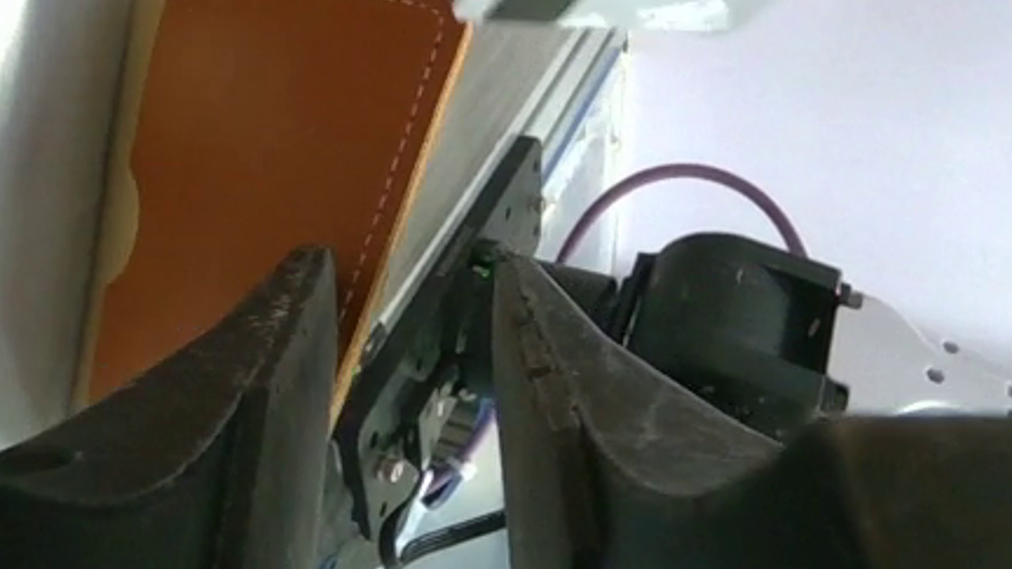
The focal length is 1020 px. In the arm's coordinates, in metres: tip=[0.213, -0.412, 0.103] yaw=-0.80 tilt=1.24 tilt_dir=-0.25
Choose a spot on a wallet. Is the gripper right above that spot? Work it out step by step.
Wallet: pixel (291, 62)
Where the gripper would land: (198, 230)
Offset right in the image ~ 0.011 m
Offset up in the image ~ 0.026 m
Image right, in the arm's axes = (cos(yaw), sin(yaw)) = (cos(-0.80), sin(-0.80)) = (0.697, -0.717)
Image up, in the arm's axes = (-sin(yaw), cos(yaw)) = (0.717, 0.697)
Move = offset right * image right + offset up * image up = 0.011 * (0.697, -0.717) + 0.026 * (0.717, 0.697) = (0.026, 0.010) m
Target = tip + move = (0.213, -0.412) + (0.026, 0.010) = (0.239, -0.402) m
Length of the move = sqrt(0.026**2 + 0.010**2) = 0.028 m
Lined up (within 0.02 m)? 0.028 >= 0.02, so no
